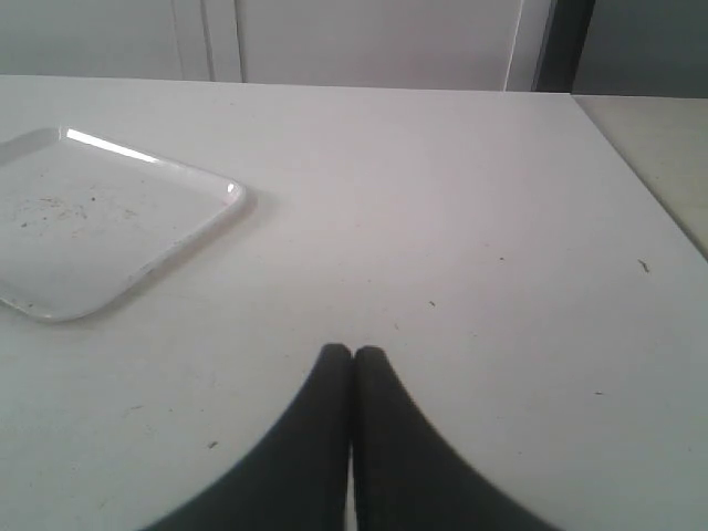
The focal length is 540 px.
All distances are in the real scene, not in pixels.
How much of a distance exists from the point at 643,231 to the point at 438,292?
0.197 m

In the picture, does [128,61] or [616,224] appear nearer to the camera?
[616,224]

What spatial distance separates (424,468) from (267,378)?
254 mm

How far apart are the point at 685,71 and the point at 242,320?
1.011 metres

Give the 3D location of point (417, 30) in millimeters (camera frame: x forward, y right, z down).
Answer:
(1061, 126, -410)

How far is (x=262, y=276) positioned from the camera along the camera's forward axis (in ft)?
1.277

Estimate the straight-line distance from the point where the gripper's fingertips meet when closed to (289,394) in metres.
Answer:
0.197

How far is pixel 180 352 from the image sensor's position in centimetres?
32.9

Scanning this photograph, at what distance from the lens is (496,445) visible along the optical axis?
285mm

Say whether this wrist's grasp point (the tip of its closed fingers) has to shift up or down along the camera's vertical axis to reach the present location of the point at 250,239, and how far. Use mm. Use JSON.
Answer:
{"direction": "up", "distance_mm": 34}

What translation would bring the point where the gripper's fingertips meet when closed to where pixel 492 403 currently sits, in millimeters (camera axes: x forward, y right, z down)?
(186, 79, 58)

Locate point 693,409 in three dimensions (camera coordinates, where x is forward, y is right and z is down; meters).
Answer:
(0.307, 0.190, 0.094)

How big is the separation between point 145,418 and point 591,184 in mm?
426

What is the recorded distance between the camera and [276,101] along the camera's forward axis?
652mm

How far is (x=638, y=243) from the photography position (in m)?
0.436

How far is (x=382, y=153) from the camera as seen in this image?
550mm

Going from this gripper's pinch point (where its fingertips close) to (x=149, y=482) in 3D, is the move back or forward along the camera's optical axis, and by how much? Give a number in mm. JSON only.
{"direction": "forward", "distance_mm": 143}

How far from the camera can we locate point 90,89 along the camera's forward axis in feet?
2.190

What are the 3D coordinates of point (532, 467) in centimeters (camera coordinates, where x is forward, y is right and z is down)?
(27.6, 9.0, 11.3)

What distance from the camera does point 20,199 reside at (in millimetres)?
456

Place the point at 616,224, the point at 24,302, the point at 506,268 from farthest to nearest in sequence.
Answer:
1. the point at 616,224
2. the point at 506,268
3. the point at 24,302

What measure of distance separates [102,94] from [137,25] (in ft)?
1.701

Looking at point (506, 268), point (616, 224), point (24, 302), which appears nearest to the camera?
point (24, 302)

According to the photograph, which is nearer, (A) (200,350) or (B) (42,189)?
(A) (200,350)

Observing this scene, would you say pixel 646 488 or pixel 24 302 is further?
pixel 24 302

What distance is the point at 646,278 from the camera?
1.316 ft

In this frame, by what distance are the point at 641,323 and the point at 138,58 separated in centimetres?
107.4
